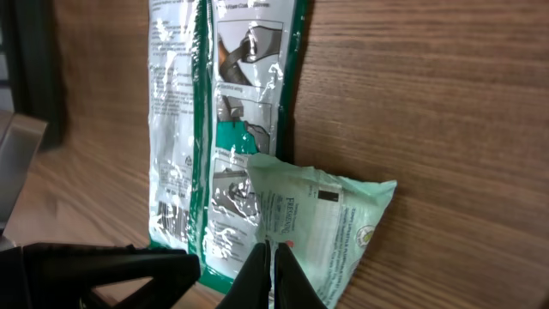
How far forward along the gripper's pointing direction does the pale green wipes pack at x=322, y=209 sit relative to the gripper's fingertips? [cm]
4.5
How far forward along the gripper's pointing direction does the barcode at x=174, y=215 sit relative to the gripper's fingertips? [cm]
12.1
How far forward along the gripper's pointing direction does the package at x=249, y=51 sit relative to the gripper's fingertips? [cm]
11.2
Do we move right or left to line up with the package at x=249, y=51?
left
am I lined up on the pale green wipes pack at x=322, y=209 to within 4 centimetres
Yes.
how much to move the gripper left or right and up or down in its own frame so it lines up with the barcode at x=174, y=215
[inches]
3.3 left; 3.0 down
